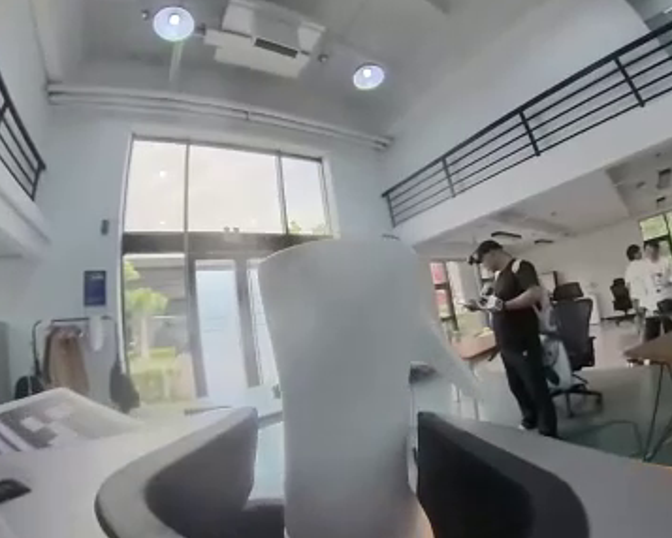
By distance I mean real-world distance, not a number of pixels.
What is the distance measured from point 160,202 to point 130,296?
1866mm

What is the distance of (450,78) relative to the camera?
17.737ft

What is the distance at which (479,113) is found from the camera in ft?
16.354

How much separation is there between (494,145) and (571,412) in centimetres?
471.5

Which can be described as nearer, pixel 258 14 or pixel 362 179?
pixel 258 14

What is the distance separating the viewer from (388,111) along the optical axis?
23.502ft

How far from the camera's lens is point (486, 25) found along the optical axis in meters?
4.318

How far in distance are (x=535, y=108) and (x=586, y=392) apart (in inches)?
182.36

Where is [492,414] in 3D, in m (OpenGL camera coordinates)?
(2.115, -1.986, -3.313)

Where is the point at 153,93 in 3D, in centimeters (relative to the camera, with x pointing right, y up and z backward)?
(-348.6, 335.1, -435.0)

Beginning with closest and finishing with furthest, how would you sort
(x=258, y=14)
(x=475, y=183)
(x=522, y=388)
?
(x=522, y=388), (x=258, y=14), (x=475, y=183)

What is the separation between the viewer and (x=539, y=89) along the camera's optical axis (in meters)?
3.898

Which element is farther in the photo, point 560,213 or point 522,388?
point 560,213

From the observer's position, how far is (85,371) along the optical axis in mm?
3347

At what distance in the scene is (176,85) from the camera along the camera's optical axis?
4607 millimetres

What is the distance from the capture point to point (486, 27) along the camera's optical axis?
4.328 m

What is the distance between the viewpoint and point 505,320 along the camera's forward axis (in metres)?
2.426

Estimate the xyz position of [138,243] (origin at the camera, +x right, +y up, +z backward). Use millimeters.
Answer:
(-3610, 462, -4575)

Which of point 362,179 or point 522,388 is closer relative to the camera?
point 522,388

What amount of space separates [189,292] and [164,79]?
430.7 cm

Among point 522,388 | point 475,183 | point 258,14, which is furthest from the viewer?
point 475,183

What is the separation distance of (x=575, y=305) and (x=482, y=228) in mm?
3625

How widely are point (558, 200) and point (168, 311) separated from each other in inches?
304.87
